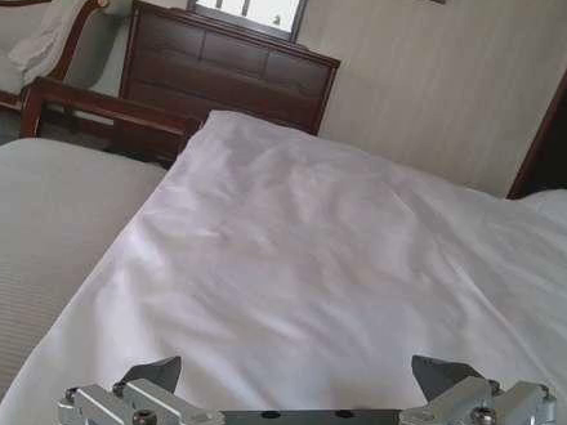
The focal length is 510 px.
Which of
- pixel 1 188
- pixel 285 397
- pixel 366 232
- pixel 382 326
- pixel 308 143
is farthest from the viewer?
pixel 308 143

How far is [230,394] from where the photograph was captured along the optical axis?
318mm

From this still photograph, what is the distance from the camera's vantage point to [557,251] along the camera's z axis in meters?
1.013

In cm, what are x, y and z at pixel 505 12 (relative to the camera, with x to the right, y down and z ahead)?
(141.8, -127.5, 336.6)

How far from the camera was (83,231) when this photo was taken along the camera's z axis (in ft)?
2.926

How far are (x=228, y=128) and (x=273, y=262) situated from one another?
0.766 metres

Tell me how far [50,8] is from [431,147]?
2520 millimetres

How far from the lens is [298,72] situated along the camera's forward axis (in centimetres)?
292.0

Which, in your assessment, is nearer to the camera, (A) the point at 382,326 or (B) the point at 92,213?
(A) the point at 382,326

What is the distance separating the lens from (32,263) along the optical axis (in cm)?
73.8

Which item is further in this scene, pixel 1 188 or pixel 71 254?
pixel 1 188

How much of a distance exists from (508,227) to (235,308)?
83.6 centimetres

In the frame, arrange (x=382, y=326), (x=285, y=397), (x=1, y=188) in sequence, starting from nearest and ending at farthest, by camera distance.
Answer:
(x=285, y=397), (x=382, y=326), (x=1, y=188)

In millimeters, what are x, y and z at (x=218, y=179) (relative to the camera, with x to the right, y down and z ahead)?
(-107, -53, 837)

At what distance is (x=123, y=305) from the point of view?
1.406 feet

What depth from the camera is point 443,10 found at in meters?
3.334

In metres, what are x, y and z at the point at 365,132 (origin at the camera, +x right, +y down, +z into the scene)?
(0.556, -0.544, 3.529)

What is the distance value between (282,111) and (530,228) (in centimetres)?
198.6

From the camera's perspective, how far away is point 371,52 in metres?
3.379

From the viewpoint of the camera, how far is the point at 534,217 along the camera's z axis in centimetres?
140.3

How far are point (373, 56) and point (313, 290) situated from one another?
313.5 centimetres

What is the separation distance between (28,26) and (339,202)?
2861 millimetres

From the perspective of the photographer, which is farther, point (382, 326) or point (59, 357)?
point (382, 326)
